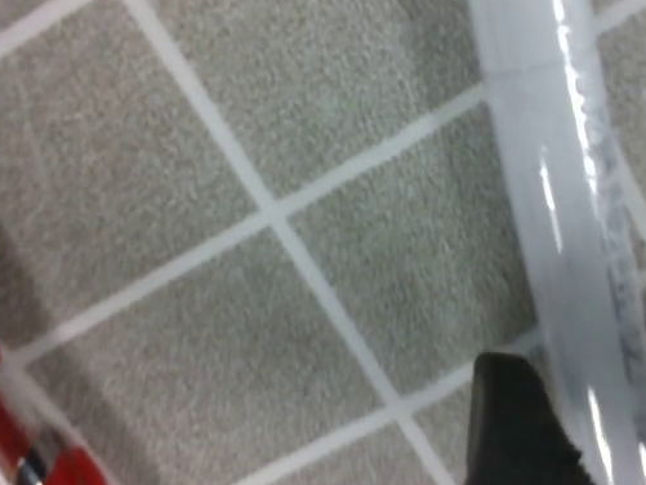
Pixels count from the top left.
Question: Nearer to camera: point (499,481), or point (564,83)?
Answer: Point (499,481)

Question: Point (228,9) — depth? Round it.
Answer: 11 cm

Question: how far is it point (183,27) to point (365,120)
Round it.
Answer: 3 cm

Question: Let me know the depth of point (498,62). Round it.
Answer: 11 cm

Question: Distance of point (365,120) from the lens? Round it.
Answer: 11 cm

